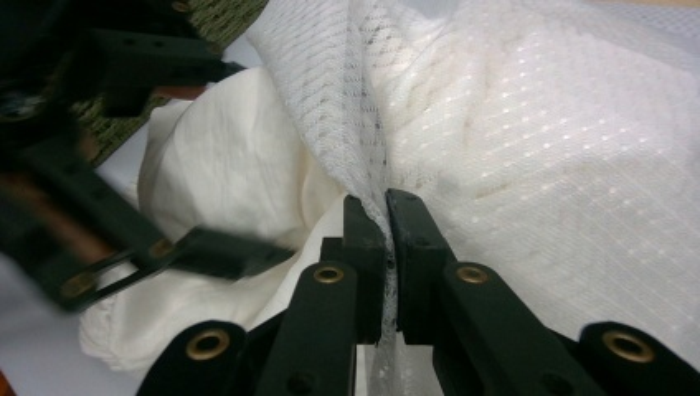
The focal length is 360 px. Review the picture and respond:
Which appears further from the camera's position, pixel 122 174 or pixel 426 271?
pixel 122 174

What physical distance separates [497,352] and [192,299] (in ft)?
0.547

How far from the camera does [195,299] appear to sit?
0.597 feet

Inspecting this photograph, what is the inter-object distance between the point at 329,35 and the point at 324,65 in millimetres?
14

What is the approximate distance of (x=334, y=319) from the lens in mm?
60

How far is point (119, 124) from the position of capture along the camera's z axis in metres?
0.286

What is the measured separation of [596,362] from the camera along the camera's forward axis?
0.055 meters

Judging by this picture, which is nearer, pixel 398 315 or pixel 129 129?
pixel 398 315

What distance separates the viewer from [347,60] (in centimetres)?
11.9

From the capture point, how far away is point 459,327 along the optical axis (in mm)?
63

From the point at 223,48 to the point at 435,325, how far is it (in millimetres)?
327

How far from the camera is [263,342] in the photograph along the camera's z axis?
0.064 m

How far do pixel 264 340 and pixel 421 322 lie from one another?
1.40 inches

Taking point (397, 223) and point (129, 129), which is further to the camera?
point (129, 129)

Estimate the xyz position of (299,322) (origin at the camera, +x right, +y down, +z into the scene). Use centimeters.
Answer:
(-0.8, 2.0, 5.9)

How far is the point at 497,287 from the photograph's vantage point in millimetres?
68

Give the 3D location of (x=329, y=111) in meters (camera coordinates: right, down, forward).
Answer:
(-0.006, -0.027, 0.109)
